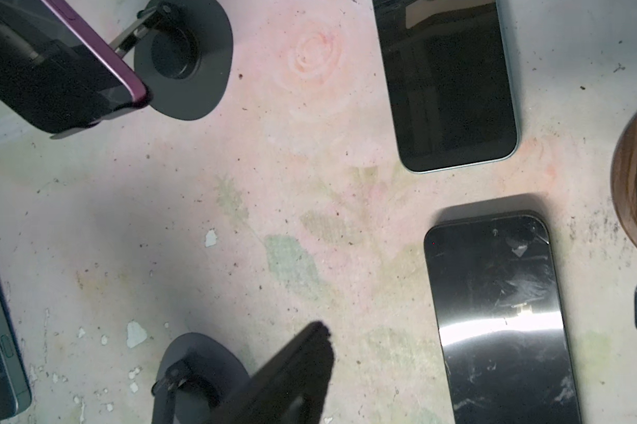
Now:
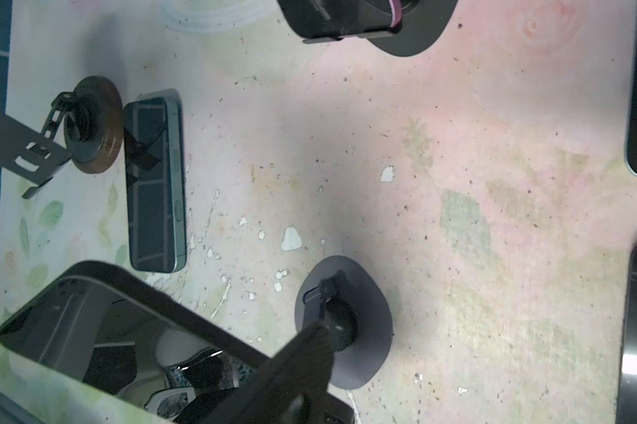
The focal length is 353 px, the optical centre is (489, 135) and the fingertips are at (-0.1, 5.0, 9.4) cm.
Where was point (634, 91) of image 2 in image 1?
[391, 100]
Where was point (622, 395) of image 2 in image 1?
[448, 371]
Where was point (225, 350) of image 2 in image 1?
out of view
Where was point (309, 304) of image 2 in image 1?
[158, 395]
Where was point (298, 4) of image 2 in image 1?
[30, 104]
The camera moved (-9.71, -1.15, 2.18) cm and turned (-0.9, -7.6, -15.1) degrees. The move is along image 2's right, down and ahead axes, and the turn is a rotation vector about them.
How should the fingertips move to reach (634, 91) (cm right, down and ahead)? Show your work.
Match in image 1: (391, 100)
Lens distortion: small
With the camera's turn undone = (391, 100) rotated by (0.9, 7.6, 15.1) degrees = (452, 78)
Disparity in x = 452 - 634 = -182 px
Pixels from centre = 452 - 489 = -37 px
Depth = (focal length · move right - pixels from centre · move ahead) / disparity = (353 · (-9.71) - (-37) · 2.18) / (-182) = (-3427.63 - (-80.66)) / (-182) = -3346.97 / (-182) = 18.4 cm
Right of the camera = (x - centre x) · depth / focal length = (634 - 489) · 18.4 / 353 = 7.6 cm
Down from the camera = (y - centre y) · depth / focal length = (91 - 135) · 18.4 / 353 = -2.3 cm
Offset = (right, down, depth) - fingertips = (7.6, -2.3, 18.4) - (-0.1, 5.0, 9.4) = (7.7, -7.3, 9.0) cm
Between the fingers? no
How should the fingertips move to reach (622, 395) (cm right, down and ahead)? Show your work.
Match in image 1: (448, 371)
Lens distortion: small
With the camera's turn undone = (448, 371) rotated by (0.9, 7.6, 15.1) degrees = (437, 347)
Disparity in x = 437 - 622 = -185 px
Pixels from centre = 437 - 489 = -52 px
Depth = (focal length · move right - pixels from centre · move ahead) / disparity = (353 · (-9.71) - (-52) · 2.18) / (-185) = (-3427.63 - (-113.36)) / (-185) = -3314.27 / (-185) = 17.9 cm
Right of the camera ≈ 6.7 cm
Down from the camera ≈ 12.3 cm
Offset = (right, down, depth) - fingertips = (6.7, 12.3, 17.9) - (-0.1, 5.0, 9.4) = (6.8, 7.3, 8.5) cm
Between the fingers? no
